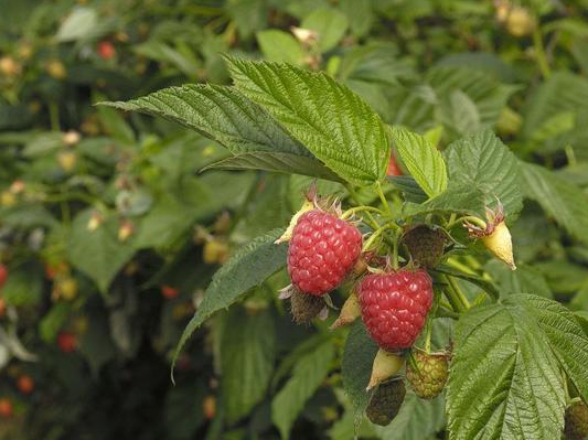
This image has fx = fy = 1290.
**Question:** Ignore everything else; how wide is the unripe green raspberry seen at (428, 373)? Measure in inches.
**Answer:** 0.5

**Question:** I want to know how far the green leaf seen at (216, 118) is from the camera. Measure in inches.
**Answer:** 15.0

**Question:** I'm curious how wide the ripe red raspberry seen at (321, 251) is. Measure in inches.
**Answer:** 0.7

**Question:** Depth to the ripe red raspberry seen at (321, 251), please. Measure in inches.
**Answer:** 14.0

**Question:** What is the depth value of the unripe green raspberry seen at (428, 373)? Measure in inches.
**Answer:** 14.9

